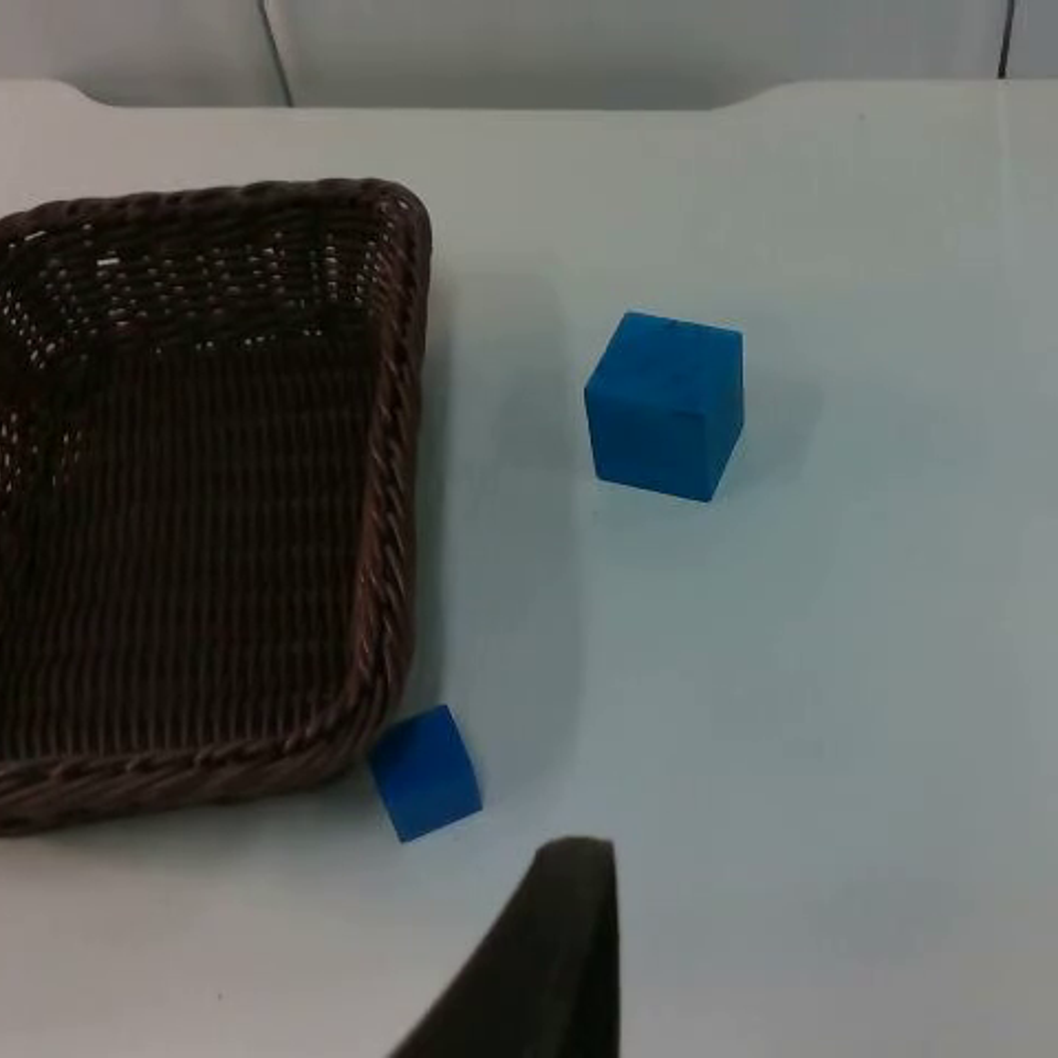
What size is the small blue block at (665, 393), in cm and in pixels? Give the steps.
Real size ≈ 6.5 cm
Edges: (648, 488), (679, 323)
Size in the image = √((679 - 648)² + (488 - 323)²) = 168 px
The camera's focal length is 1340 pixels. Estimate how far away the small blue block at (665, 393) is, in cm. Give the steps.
Depth = focal length × real size / size in the image = 1340 × 6.5 / 168 = 51.8 cm
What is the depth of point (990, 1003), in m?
0.393
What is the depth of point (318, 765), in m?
0.407
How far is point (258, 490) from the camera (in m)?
0.534
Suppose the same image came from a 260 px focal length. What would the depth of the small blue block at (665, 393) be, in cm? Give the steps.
Depth = focal length × real size / size in the image = 260 × 6.5 / 168 = 10.1 cm
